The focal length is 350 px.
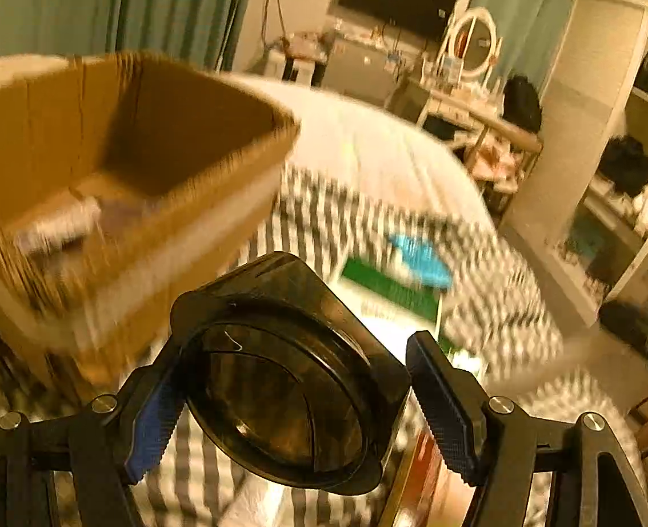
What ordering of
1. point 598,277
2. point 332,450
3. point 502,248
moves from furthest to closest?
point 598,277
point 502,248
point 332,450

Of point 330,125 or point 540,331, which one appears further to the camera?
point 330,125

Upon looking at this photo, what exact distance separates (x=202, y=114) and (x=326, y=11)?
2032mm

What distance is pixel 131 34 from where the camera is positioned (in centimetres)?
168.8

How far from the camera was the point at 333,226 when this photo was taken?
0.43 m

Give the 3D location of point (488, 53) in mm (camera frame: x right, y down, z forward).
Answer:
(1191, -1444, 1954)

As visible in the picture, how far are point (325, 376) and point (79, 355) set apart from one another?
0.419ft

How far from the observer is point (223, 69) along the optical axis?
198.0 cm

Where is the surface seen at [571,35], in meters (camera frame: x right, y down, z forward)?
(1.941, -1.681, 1.753)

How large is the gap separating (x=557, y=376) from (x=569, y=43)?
2795 millimetres

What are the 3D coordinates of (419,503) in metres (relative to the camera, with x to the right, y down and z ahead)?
(0.065, 0.159, 0.187)

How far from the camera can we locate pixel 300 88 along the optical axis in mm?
658

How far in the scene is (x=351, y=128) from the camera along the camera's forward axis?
583 mm

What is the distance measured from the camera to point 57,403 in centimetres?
16.9

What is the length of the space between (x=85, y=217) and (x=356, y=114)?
52.7 cm

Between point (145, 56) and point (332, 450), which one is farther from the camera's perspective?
point (145, 56)

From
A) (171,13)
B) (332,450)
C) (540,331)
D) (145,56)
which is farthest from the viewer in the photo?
(171,13)

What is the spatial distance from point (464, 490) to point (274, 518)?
13.4 cm

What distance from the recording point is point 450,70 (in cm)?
198.4

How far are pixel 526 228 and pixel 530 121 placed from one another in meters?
0.80

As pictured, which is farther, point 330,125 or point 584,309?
point 584,309

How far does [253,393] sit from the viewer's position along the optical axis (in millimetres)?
94

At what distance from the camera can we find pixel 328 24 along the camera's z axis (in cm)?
184.2
